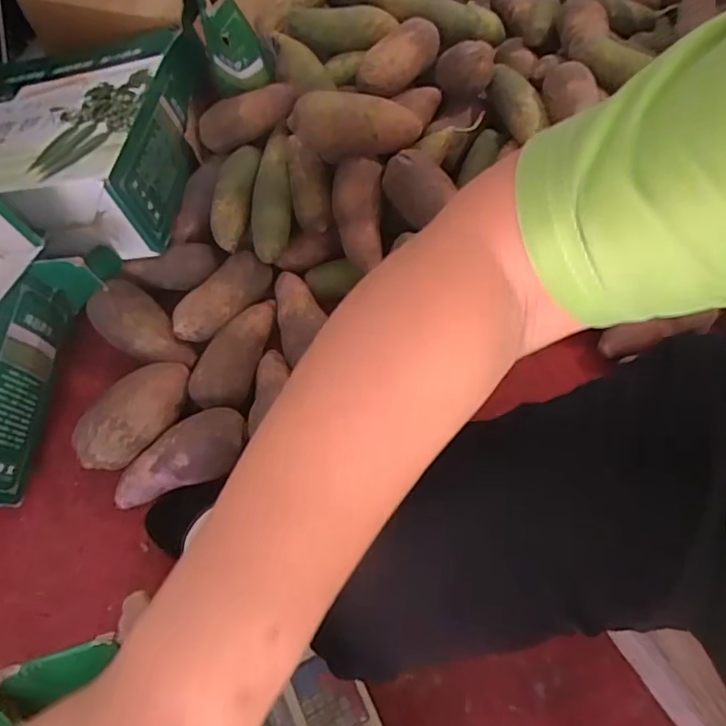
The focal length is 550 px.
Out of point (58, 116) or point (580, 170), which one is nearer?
point (580, 170)

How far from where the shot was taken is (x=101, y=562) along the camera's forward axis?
68.0cm

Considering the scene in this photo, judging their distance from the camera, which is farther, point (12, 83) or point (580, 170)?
point (12, 83)

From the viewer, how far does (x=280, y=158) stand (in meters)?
0.811

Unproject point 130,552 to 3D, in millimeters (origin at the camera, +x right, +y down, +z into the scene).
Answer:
(-287, 234, 682)

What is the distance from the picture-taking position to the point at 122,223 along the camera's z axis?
72.7 centimetres

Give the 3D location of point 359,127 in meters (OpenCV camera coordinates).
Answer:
(-0.005, -0.301, 0.706)

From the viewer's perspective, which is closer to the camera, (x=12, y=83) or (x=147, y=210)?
(x=147, y=210)

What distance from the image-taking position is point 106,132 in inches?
28.28

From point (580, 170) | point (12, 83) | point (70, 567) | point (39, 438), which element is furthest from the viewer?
point (12, 83)

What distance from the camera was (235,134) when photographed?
824 mm

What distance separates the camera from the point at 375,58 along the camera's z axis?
0.783 metres

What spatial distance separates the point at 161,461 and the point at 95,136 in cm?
42.7

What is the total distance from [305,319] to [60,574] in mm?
435

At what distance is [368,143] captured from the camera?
0.723 metres

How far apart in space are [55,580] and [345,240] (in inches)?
22.30

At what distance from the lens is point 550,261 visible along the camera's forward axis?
19.1 cm

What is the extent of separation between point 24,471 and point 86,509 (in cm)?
9.1

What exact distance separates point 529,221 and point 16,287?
0.656 m

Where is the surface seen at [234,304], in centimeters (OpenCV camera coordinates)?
(-17.9, -8.2, 77.0)

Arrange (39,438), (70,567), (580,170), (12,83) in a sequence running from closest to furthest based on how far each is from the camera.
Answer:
(580,170)
(70,567)
(39,438)
(12,83)

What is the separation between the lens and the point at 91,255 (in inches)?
29.97

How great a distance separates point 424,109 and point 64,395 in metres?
0.644
